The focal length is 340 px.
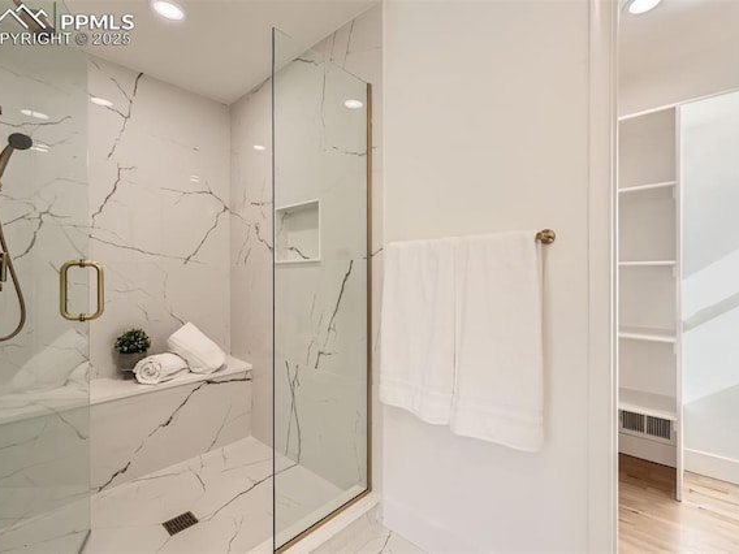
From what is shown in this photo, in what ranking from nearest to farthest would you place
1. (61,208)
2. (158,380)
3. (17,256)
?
(17,256) < (61,208) < (158,380)

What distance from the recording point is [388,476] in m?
1.59

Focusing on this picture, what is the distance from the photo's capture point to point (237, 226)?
8.58ft

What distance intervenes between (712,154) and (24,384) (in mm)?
2888

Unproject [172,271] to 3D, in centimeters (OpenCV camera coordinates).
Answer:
(-134, -4, 243)

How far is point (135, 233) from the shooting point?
2296 millimetres

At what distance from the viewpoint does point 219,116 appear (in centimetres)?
265

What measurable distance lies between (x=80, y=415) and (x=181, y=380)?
70 centimetres

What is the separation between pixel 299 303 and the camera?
56.2 inches

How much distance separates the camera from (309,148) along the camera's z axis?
4.68ft

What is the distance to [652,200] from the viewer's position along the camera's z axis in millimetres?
1509

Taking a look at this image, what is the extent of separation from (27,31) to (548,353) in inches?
75.7

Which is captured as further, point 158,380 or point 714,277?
point 158,380

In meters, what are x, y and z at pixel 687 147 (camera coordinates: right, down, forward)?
(1.53, -0.62, 1.58)

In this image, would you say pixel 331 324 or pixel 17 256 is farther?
pixel 331 324

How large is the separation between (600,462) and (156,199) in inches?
107

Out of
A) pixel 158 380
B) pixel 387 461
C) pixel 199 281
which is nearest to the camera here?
pixel 387 461

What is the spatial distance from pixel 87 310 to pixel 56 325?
9.4 inches

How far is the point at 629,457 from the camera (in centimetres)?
162

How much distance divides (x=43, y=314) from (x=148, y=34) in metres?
1.55

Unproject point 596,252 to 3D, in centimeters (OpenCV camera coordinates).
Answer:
(69, -7, 100)

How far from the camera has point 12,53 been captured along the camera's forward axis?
1067mm

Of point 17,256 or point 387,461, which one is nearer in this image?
point 17,256
